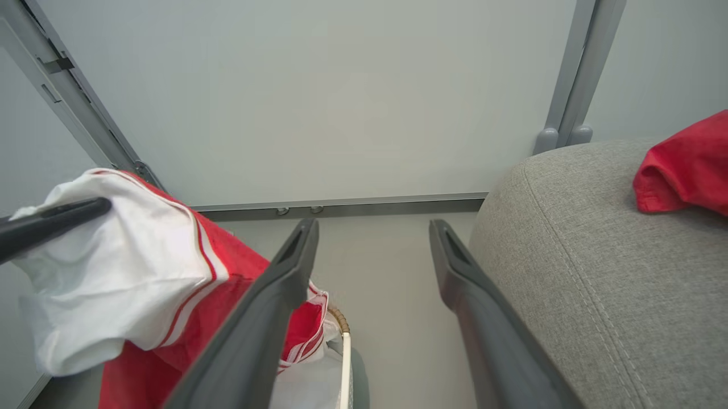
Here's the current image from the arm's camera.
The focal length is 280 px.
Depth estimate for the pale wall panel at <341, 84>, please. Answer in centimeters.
Estimated at 54.0 centimeters.

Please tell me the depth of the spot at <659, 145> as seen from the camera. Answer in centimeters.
Depth: 21.2 centimeters.

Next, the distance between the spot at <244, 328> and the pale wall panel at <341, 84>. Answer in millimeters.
About 541 millimeters.

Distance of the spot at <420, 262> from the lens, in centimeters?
Roughly 63.0 centimeters from the viewpoint.

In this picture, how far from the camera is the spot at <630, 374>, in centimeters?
I'd estimate 15.5 centimeters.

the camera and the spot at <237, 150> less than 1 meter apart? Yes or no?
yes

